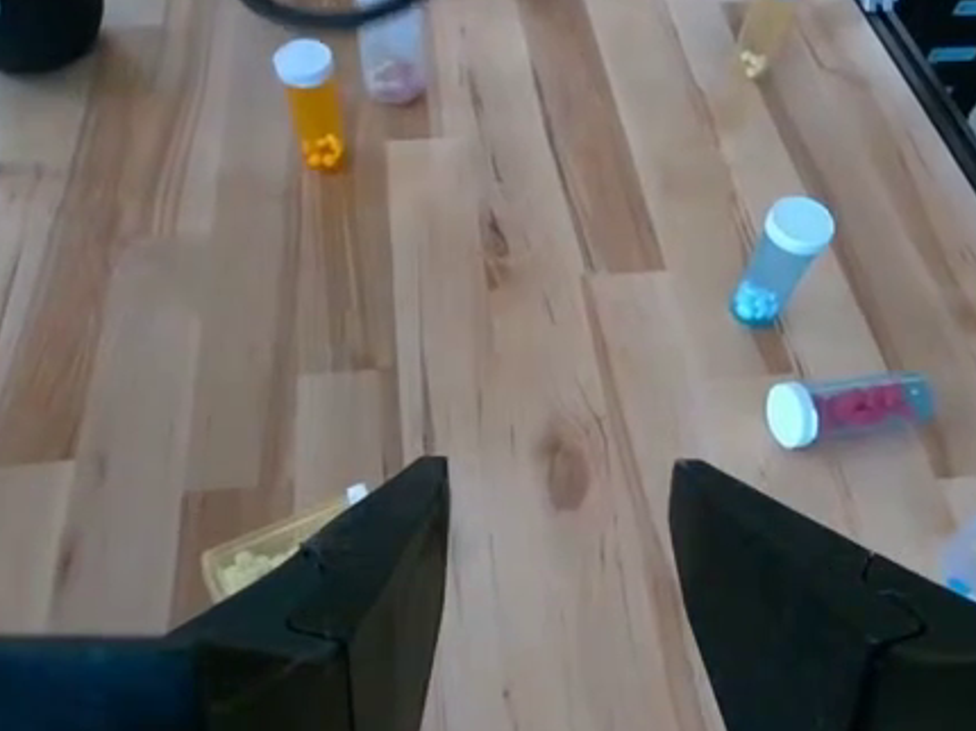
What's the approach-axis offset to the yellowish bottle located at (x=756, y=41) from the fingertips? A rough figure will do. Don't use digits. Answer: thirty-eight centimetres
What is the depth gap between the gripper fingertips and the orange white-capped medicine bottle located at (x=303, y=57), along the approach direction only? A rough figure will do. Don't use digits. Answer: twenty-eight centimetres
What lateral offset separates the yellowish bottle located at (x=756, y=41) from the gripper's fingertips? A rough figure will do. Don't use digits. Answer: right: fourteen centimetres
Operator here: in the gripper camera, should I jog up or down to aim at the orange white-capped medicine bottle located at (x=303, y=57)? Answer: up
